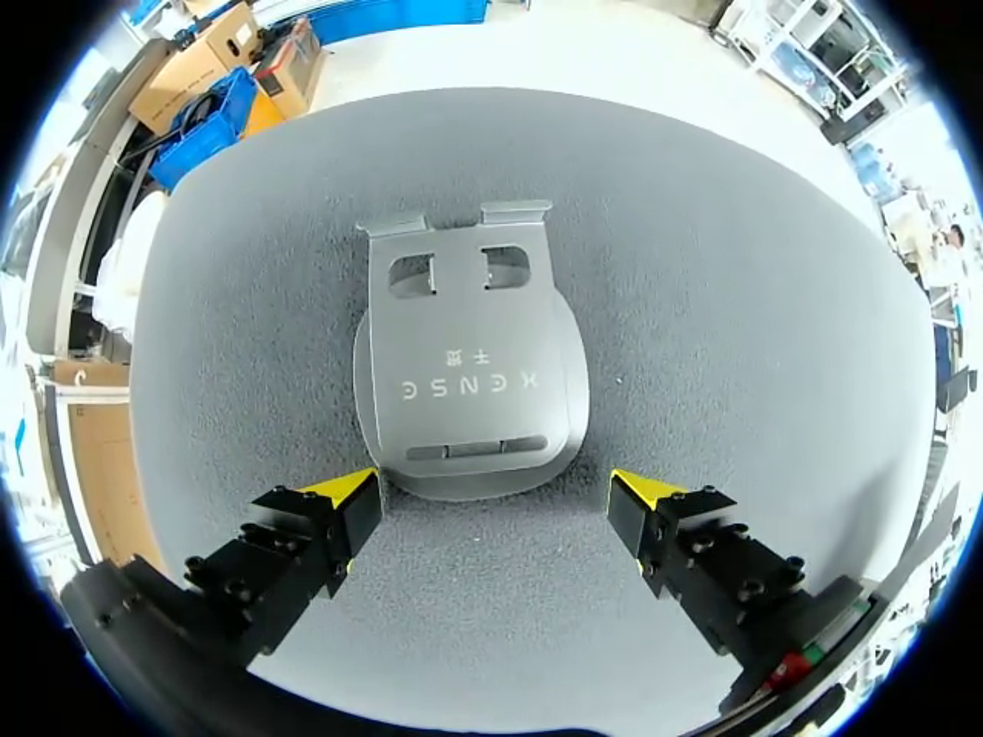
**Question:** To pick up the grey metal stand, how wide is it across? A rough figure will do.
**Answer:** 3 in, roughly.

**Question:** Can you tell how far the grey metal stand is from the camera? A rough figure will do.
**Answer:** Somewhere near 4 in.

